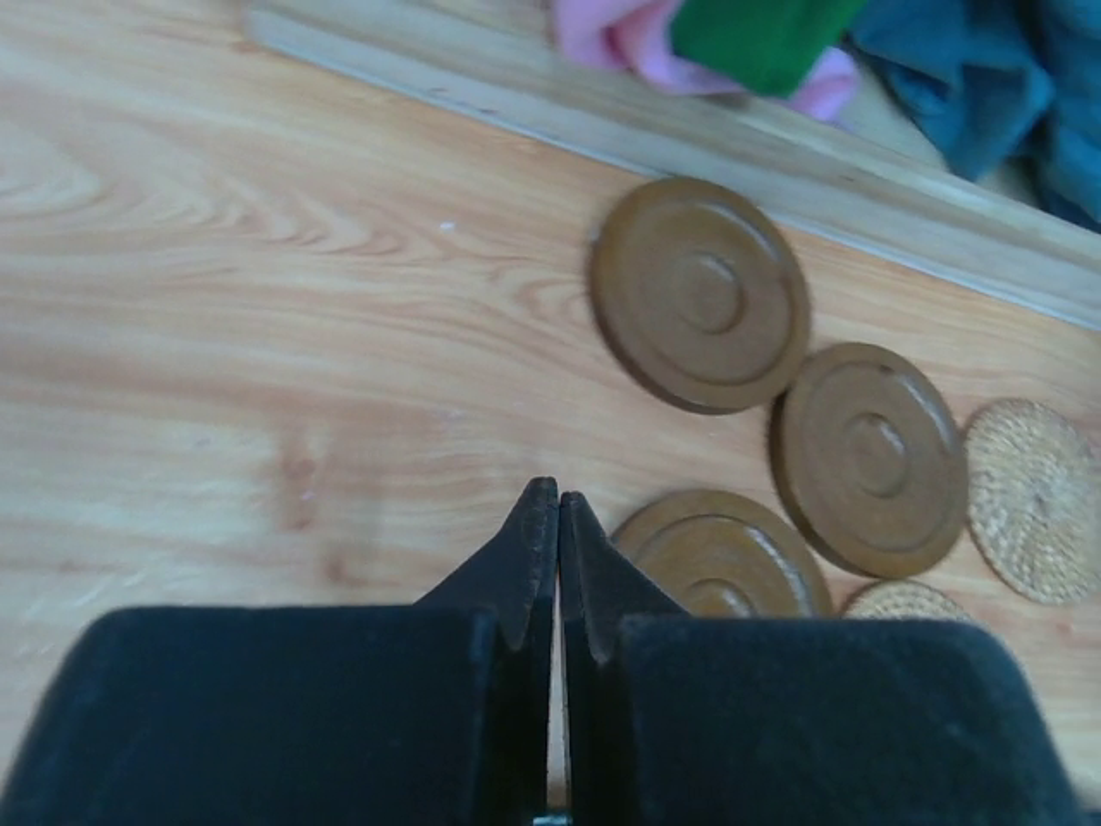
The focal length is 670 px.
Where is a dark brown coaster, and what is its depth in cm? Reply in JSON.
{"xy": [701, 302], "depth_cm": 29.6}
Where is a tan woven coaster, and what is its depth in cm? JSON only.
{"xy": [1034, 515], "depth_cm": 34.0}
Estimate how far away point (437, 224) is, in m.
0.269
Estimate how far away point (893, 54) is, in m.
0.356
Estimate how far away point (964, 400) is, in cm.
34.8
